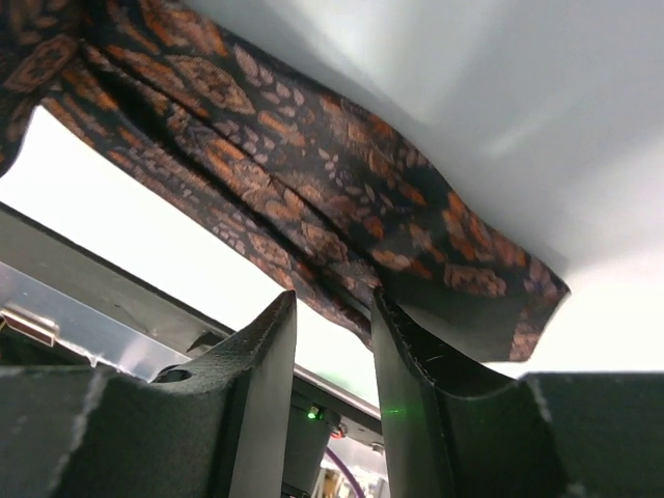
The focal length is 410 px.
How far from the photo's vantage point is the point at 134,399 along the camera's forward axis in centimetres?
3.8

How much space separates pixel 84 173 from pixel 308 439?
23.3cm

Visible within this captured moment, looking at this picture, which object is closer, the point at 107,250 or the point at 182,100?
the point at 182,100

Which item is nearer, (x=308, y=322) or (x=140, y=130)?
(x=140, y=130)

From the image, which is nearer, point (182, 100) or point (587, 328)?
point (182, 100)

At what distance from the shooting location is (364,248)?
5.31 inches

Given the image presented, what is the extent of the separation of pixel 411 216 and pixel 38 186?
19.6 centimetres

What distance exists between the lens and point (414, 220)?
0.12 metres

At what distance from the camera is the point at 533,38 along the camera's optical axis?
0.08 metres

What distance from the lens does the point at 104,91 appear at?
116 mm

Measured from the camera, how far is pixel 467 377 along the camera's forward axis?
0.252 ft

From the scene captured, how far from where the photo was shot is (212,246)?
0.631ft

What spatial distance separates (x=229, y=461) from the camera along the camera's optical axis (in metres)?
0.07

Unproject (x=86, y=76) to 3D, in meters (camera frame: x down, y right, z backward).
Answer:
(-0.046, -0.070, -0.114)

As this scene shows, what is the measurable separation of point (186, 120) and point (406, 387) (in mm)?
93

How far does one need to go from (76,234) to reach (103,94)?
15.6 cm

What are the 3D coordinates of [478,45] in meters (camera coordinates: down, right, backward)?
(-0.039, 0.027, -0.082)
